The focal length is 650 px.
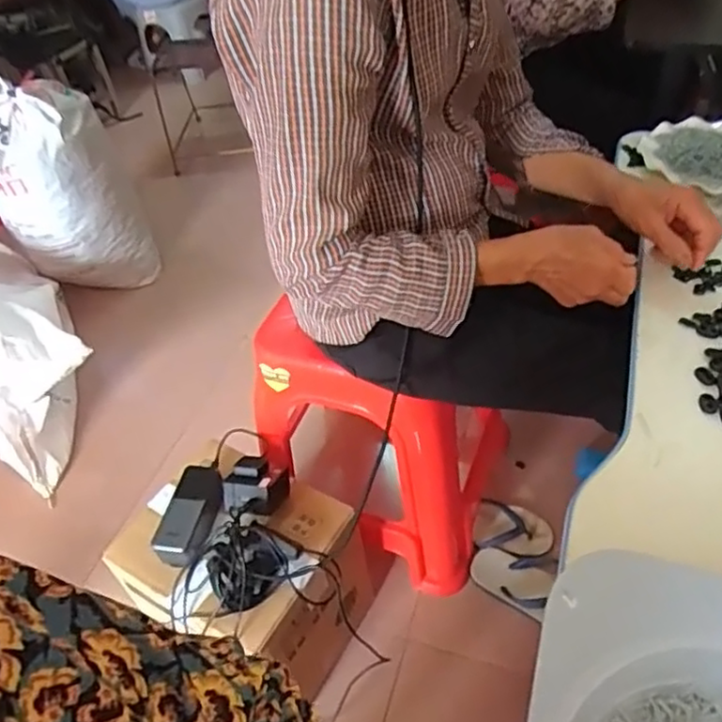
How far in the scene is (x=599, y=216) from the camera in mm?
893

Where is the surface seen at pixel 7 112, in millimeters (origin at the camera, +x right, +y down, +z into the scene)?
(-813, -578, 1546)

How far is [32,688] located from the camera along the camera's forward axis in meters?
0.214

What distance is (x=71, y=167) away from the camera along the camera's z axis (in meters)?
1.569

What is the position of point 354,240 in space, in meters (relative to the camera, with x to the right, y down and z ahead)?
(-0.005, -0.120, 0.649)

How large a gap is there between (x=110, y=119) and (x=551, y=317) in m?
2.319

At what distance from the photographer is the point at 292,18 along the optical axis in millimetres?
514

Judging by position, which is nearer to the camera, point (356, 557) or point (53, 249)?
point (356, 557)

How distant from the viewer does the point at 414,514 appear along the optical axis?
3.468 ft

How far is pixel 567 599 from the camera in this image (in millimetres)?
417

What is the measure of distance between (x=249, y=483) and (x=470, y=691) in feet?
1.628

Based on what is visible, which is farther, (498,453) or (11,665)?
(498,453)

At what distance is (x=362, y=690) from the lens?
3.507ft

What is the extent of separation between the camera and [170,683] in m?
0.275

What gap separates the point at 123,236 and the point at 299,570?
3.979 ft

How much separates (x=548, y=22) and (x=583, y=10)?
0.063 metres

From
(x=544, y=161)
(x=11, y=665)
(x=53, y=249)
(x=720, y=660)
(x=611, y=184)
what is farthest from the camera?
(x=53, y=249)

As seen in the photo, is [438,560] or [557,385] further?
[438,560]

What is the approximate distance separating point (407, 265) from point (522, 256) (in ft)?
0.391

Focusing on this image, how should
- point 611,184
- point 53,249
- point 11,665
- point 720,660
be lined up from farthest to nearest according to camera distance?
point 53,249 → point 611,184 → point 720,660 → point 11,665

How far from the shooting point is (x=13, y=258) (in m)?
1.699

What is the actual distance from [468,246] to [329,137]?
7.02 inches

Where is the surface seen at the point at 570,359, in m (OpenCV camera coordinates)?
(0.254, -0.003, 0.777)
